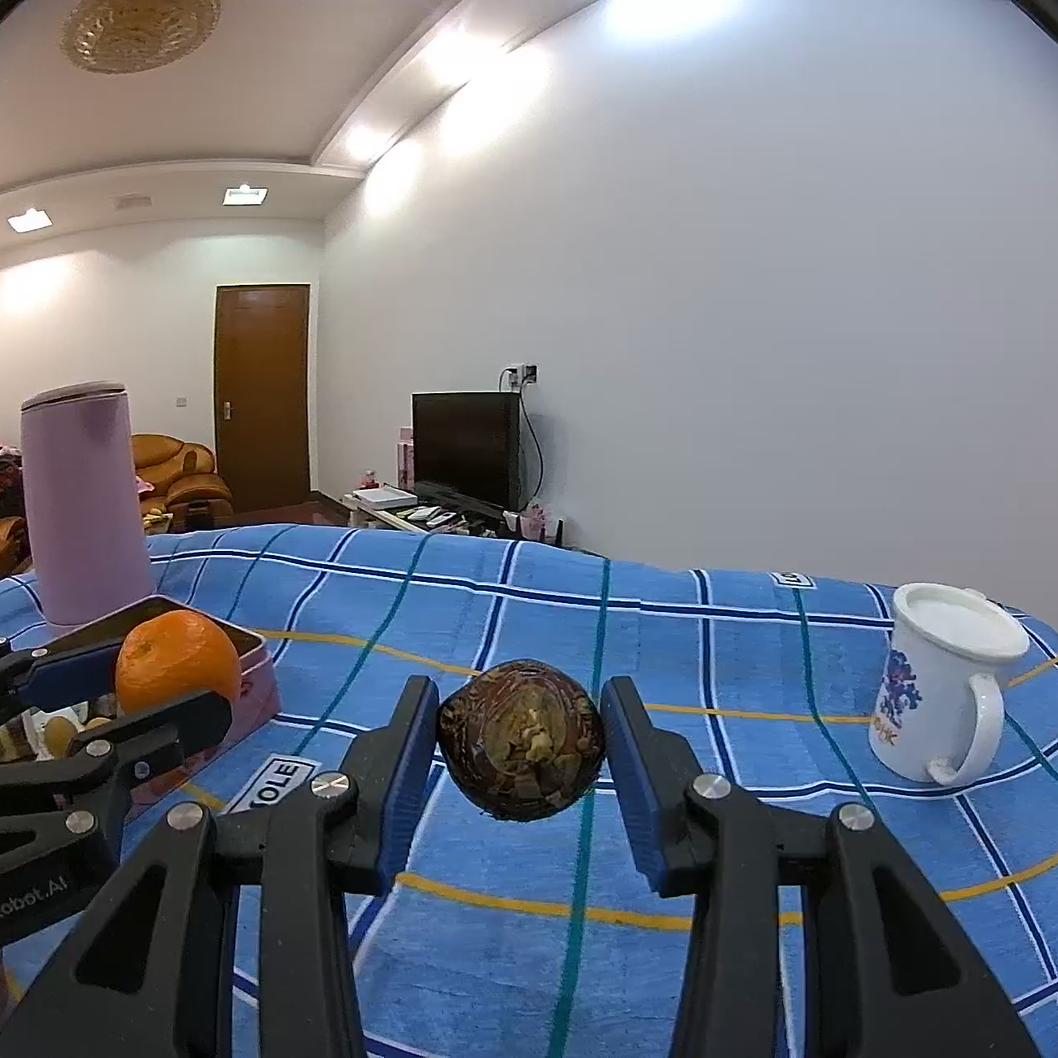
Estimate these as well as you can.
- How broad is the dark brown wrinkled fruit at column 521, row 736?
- Something like 3.7 cm.
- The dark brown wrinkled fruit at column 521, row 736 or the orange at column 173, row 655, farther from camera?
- Probably the orange.
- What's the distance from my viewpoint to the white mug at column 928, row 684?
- I'd say 19.5 cm.
